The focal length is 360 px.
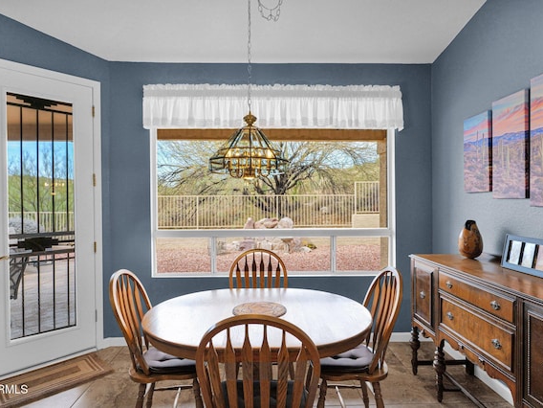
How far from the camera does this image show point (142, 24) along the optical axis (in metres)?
2.74

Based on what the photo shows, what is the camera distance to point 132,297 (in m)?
2.11

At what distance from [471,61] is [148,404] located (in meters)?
3.23

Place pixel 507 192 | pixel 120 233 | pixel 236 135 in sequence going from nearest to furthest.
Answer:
pixel 236 135
pixel 507 192
pixel 120 233

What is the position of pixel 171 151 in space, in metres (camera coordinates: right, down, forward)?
(-0.97, -0.51, 3.45)

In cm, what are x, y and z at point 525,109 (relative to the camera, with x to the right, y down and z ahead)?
(152, -56, 216)

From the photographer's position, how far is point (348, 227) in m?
3.48

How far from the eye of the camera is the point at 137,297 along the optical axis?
2189 millimetres

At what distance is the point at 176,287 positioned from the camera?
11.0 feet

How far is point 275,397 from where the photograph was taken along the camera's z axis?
5.21ft

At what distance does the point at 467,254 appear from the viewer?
2440mm

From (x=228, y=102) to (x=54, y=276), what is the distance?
6.88 ft

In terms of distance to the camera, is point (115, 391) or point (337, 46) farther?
point (337, 46)

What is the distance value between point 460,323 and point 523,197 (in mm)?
859

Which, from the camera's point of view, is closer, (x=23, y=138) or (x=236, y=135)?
(x=236, y=135)

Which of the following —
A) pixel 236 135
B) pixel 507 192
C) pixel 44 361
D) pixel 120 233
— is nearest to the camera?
pixel 236 135

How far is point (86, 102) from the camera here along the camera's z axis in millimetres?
3112

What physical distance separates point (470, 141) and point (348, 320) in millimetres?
1820

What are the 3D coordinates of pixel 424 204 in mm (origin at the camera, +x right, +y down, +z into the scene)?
(1475, 5, 3457)

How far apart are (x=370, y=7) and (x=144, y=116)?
6.84 feet

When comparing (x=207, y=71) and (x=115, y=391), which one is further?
(x=207, y=71)

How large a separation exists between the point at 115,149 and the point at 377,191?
8.33ft

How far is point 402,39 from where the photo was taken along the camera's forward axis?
9.84ft
